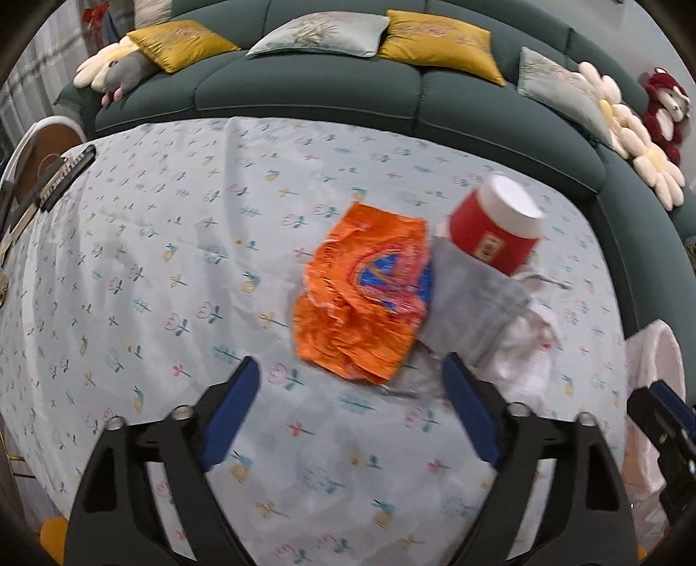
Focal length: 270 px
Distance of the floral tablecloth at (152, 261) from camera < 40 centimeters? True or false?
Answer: True.
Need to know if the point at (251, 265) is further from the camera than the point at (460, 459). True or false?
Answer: True.
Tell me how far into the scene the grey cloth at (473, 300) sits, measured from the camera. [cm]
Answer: 15.6
